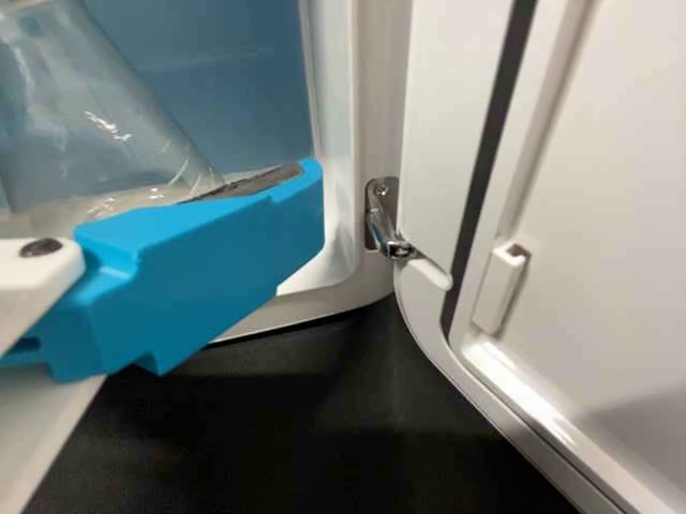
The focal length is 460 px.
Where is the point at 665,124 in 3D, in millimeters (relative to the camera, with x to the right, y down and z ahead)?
(56, -23, 81)

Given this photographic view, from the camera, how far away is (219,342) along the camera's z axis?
8.31 inches

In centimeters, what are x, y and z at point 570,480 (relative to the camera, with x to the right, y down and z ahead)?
(7.3, 7.0, 14.8)

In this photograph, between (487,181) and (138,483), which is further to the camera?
(138,483)

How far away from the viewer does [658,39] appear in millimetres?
76

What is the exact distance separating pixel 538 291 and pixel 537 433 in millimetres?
54

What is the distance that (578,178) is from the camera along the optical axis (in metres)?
0.100

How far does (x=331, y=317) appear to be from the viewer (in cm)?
21.5

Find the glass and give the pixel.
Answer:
(98, 119)

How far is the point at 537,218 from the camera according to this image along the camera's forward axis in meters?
0.114

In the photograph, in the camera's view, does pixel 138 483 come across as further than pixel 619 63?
Yes

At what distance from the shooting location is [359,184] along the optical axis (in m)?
0.161

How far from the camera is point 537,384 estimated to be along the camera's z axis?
145mm

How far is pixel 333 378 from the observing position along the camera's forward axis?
0.195m

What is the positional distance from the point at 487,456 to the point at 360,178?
4.36 inches

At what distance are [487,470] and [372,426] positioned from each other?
0.142ft

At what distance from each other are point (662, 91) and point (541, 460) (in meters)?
0.125

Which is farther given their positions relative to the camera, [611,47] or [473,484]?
[473,484]
